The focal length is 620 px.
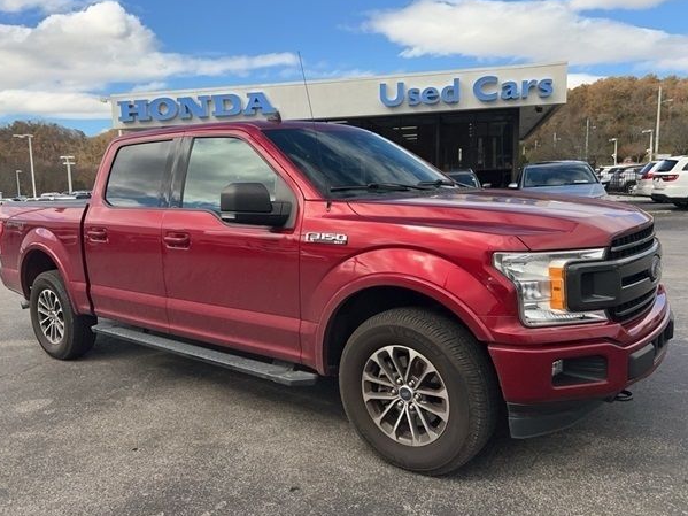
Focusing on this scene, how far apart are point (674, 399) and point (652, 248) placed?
1.29 meters

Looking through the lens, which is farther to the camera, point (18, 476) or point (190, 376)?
point (190, 376)

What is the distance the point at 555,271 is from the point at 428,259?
23.2 inches

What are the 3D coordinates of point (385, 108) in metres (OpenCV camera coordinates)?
(1.52, -5.52, 22.96)

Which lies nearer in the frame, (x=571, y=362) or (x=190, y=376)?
(x=571, y=362)

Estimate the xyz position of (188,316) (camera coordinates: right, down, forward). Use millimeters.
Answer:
(-1062, 401, 4258)

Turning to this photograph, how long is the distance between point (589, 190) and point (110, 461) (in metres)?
10.8

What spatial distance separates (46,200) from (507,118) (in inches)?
892

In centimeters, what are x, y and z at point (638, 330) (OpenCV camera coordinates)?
(143, 35, 305)

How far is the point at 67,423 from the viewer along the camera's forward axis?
164 inches

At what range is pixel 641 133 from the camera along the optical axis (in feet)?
239

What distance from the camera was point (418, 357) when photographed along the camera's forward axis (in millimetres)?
3164

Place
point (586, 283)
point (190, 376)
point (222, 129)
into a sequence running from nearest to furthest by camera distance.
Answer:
point (586, 283)
point (222, 129)
point (190, 376)

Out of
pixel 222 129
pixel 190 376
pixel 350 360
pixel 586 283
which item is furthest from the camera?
pixel 190 376

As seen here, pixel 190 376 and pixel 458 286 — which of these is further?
pixel 190 376

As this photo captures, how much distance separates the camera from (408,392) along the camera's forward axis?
3237mm

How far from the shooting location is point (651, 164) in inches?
1094

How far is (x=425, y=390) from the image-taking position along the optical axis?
3.19 m

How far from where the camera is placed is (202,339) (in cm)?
421

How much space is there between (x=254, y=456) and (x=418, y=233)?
5.25 feet

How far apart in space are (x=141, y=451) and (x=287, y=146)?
2.04m

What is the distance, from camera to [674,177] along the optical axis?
2037 cm

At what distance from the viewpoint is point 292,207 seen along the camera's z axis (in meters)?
3.60
